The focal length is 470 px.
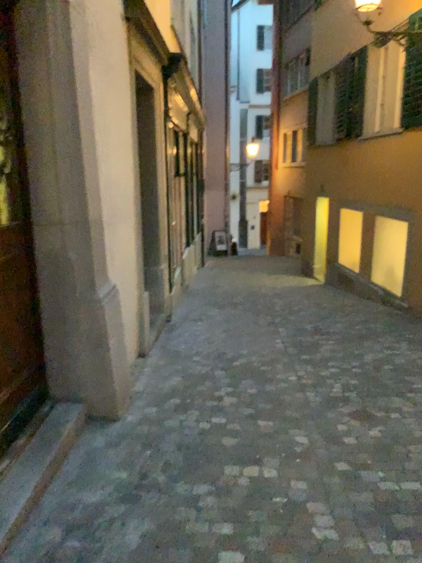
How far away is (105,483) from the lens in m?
2.29

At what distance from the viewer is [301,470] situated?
2.50 metres

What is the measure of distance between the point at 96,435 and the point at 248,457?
0.90 m

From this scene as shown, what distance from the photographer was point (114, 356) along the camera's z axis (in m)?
3.01

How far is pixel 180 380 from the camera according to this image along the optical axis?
12.5ft

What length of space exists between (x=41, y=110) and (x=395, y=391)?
319 centimetres

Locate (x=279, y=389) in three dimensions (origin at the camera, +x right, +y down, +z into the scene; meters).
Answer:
(0.54, 0.90, 3.69)

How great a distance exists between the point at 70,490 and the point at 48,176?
1.65m

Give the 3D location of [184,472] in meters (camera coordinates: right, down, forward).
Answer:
(-0.13, 1.02, 2.42)

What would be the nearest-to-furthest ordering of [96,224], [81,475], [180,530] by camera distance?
[180,530] < [81,475] < [96,224]

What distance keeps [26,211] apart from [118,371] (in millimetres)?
1166

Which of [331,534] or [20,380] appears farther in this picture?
[20,380]

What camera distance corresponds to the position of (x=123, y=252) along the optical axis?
12.2 ft

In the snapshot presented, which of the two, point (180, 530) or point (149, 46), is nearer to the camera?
point (180, 530)

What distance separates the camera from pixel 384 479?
7.95ft

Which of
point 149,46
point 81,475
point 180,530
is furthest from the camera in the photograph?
point 149,46

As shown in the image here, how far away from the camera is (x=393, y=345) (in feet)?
16.3

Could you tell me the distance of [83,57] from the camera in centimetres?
267

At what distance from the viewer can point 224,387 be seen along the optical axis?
3.69 meters

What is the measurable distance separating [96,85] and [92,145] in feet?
2.36

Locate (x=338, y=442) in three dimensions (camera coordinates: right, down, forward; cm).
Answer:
(78, 101, 284)

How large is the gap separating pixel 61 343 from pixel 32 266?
0.52 metres

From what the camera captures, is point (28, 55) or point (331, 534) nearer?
point (331, 534)
